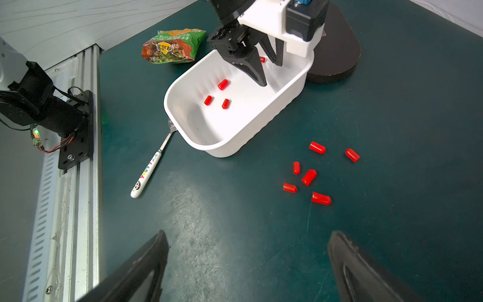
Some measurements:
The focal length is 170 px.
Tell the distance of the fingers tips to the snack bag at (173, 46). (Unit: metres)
0.403

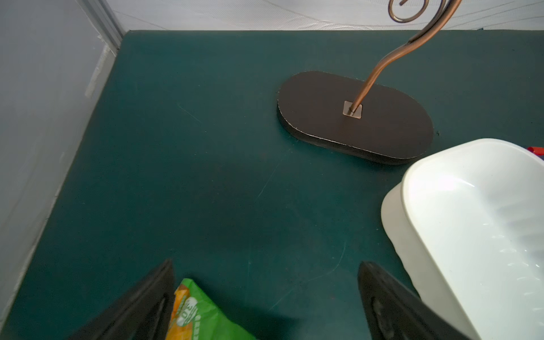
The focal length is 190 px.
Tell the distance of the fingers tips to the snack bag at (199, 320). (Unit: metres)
0.117

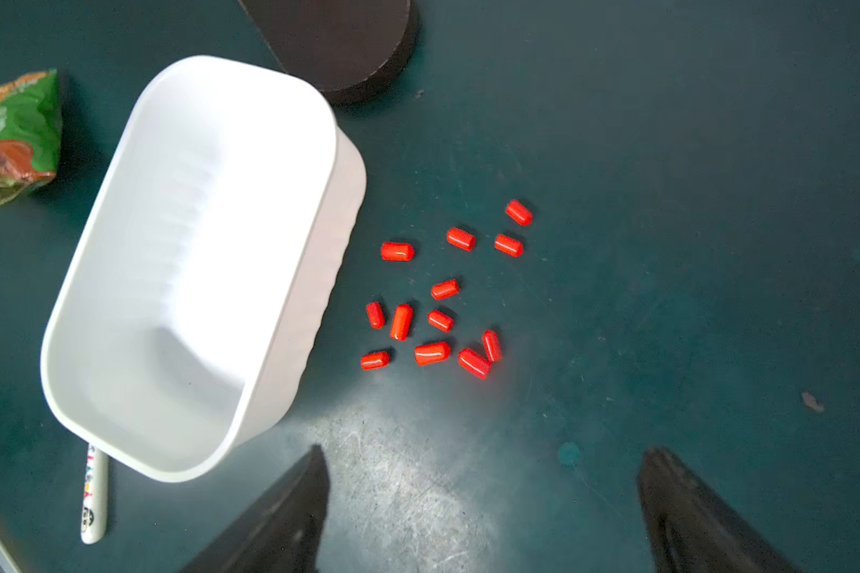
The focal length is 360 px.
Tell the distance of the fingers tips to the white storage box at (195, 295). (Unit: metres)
0.324

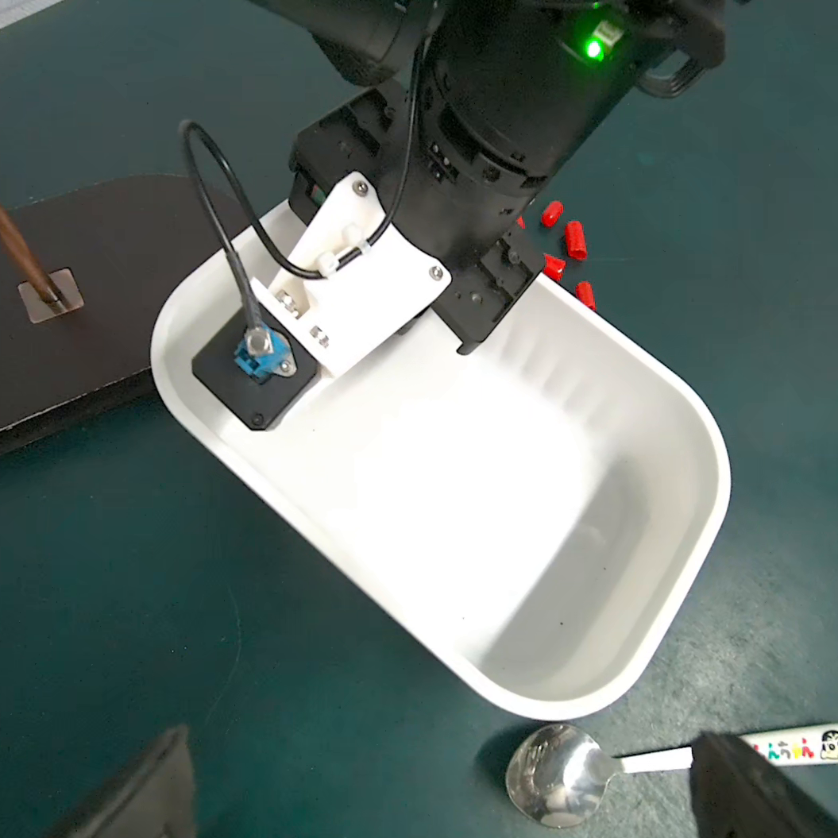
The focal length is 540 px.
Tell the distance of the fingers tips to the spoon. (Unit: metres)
0.154

